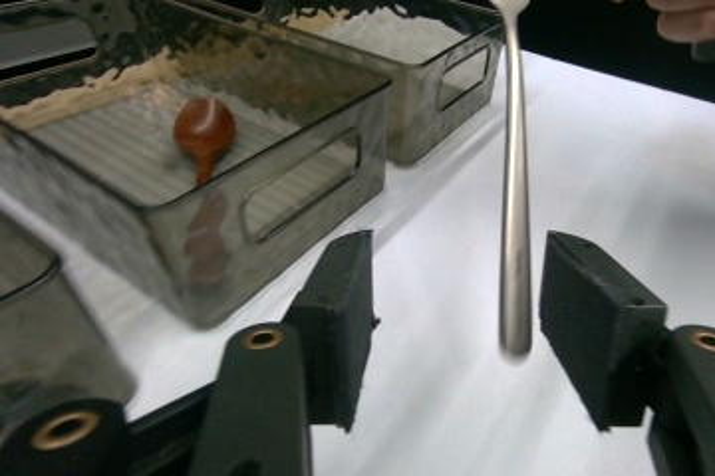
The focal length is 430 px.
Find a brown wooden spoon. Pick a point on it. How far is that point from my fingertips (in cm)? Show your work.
Where the fingertips would meet: pixel (457, 266), depth ≈ 11.4 cm
Brown wooden spoon: pixel (203, 125), depth ≈ 29.7 cm
Ahead = object depth - fingertip depth = 29.7 - 11.4 = 18.3 cm
Right of the fingertips ≈ -16.0 cm
Down from the fingertips ≈ -8.6 cm
Total distance = √(ahead² + right² + down²) = √(18.3² + (-16.0)² + (-8.6)²) = 25.8 cm
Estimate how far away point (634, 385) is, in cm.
7.4
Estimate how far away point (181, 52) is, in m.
0.342
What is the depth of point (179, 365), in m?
0.192
